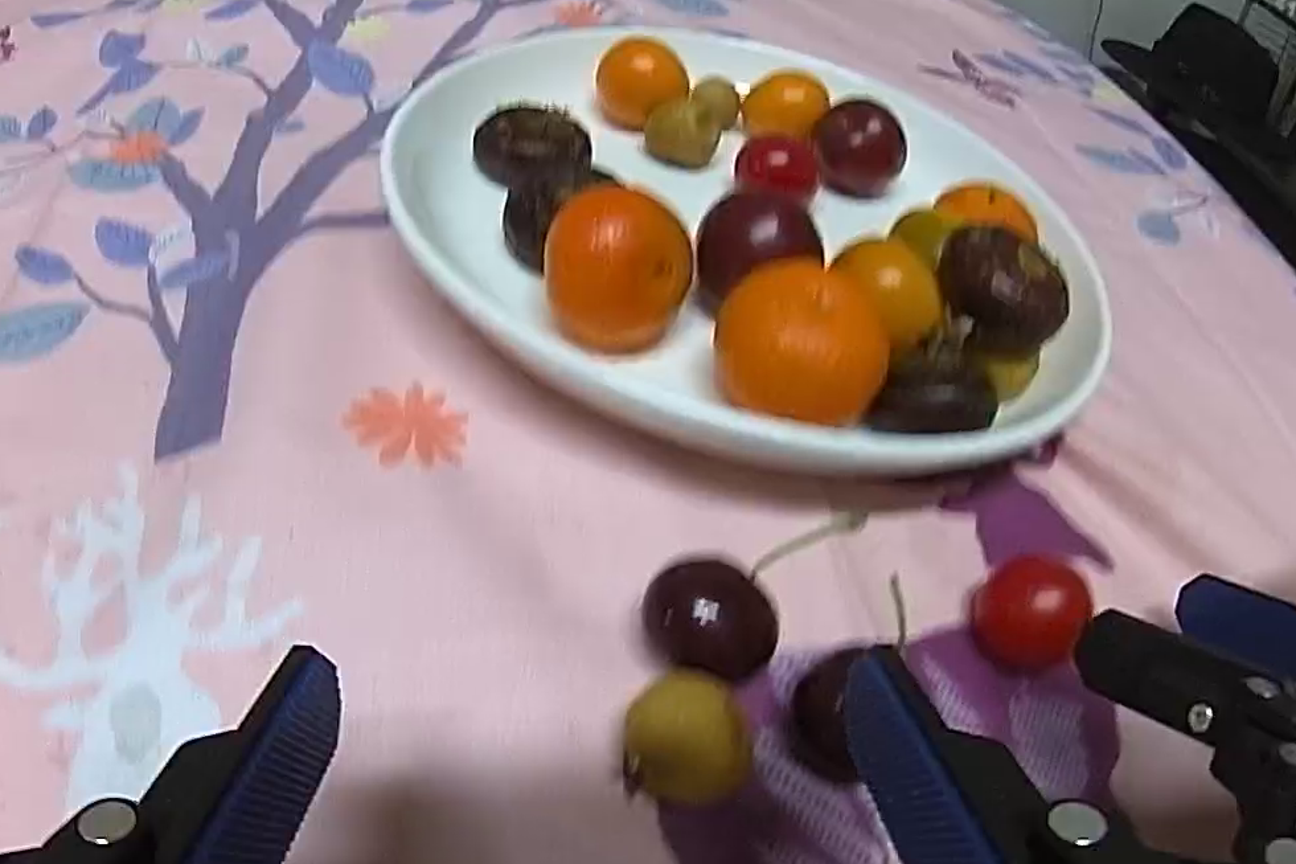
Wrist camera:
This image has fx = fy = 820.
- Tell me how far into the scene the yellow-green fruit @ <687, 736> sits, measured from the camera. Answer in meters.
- 0.144 m
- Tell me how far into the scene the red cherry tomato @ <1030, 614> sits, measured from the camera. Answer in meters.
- 0.173 m
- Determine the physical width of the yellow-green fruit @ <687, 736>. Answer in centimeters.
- 2.4 cm
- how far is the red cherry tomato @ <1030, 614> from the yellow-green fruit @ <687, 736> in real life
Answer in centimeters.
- 9.4 cm
